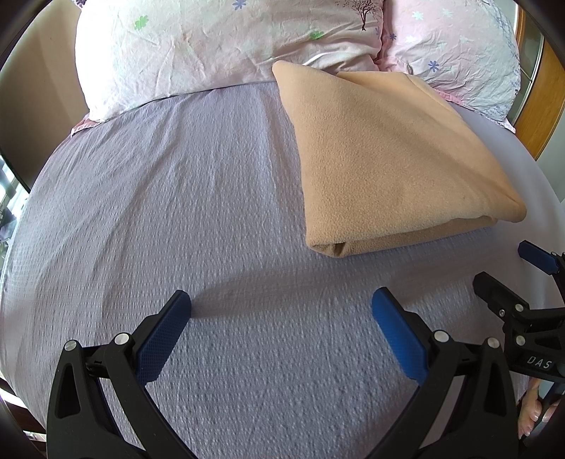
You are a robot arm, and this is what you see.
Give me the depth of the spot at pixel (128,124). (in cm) 23 centimeters
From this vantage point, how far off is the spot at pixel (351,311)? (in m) 0.11 meters
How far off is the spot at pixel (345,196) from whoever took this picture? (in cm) 11 centimeters
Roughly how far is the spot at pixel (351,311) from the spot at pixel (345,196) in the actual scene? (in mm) 63 millimeters
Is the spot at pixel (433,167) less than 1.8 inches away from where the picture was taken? No
